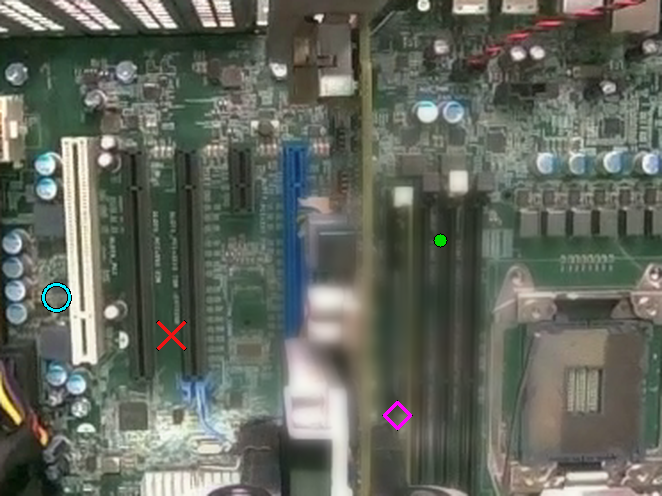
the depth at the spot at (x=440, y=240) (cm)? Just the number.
27.8
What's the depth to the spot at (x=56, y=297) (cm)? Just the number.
26.8
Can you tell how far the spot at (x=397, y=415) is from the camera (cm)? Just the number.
28.7
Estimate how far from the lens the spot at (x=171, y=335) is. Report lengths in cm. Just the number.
27.5
